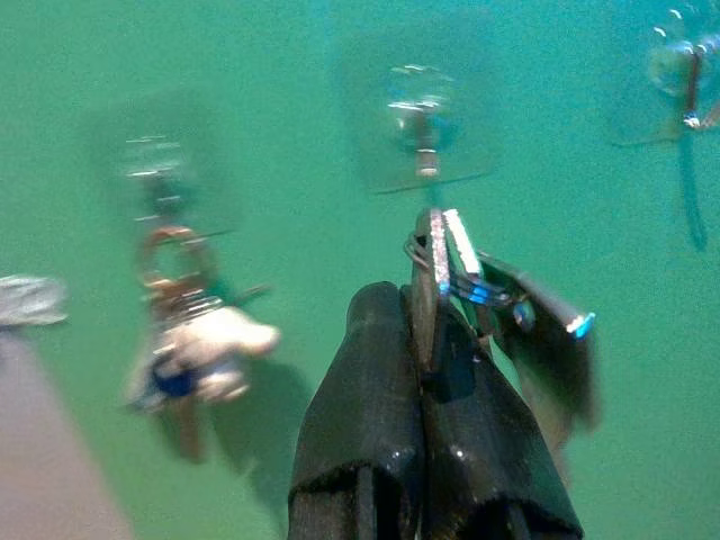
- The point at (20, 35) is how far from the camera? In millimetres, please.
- 135 millimetres.
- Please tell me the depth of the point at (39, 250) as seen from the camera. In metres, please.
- Depth: 0.165 metres.
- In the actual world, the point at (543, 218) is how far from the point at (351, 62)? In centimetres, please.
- Best guess: 8.3 centimetres.
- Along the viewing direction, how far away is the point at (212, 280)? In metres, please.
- Somewhere near 0.168 metres.
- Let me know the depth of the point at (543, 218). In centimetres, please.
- About 15.8 centimetres.
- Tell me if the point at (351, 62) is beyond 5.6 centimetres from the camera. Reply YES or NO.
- YES
